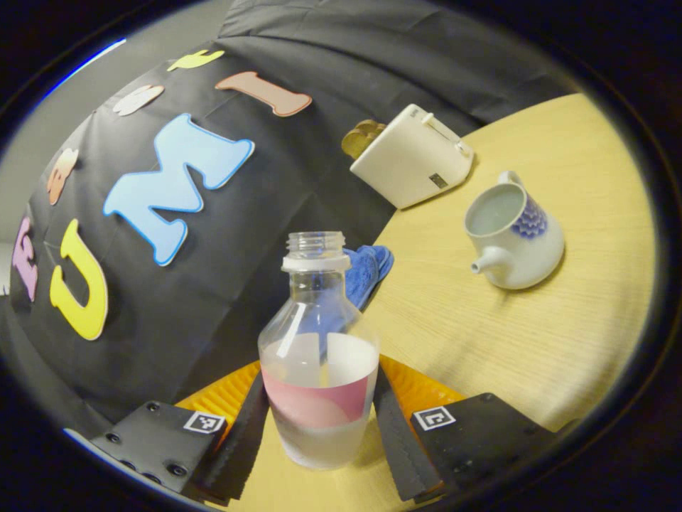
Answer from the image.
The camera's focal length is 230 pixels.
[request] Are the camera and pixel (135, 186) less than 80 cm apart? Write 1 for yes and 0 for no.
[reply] 1
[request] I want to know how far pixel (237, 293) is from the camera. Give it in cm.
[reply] 45.9 cm.
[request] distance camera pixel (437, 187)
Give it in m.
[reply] 0.375 m.
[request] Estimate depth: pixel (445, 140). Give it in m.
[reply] 0.314 m.
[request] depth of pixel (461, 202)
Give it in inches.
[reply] 13.4 in.
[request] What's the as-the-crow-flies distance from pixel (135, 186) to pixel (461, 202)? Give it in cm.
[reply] 72.4 cm.
